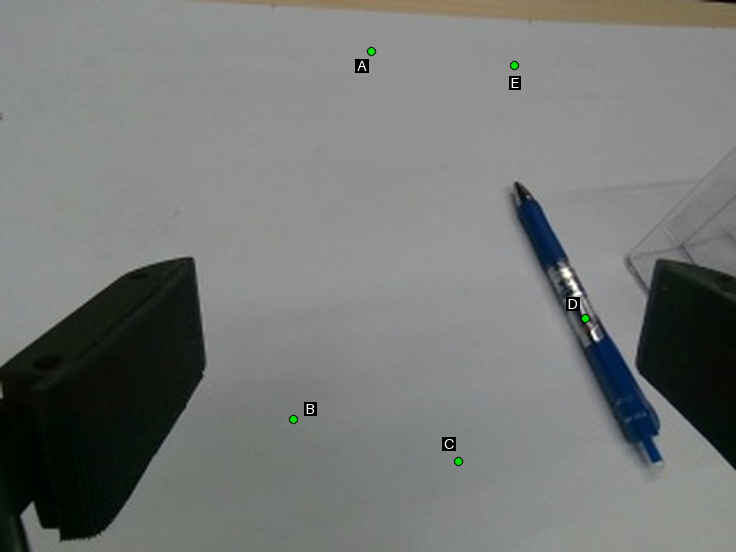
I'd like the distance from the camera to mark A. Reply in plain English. Relative to the camera, mark A sits at a depth of 12.5 inches.
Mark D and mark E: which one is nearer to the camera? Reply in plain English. Between mark E and mark D, the nearer to the camera turns out to be mark D.
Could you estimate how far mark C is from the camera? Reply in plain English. The z-distance from the camera to mark C is 7.2 inches.
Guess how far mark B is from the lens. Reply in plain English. Mark B is at a depth of 7.1 inches.
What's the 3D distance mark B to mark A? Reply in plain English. The actual distance between mark B and mark A is close to 9.4 inches.
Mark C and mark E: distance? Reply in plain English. The direct distance between mark C and mark E works out to 10.8 inches.
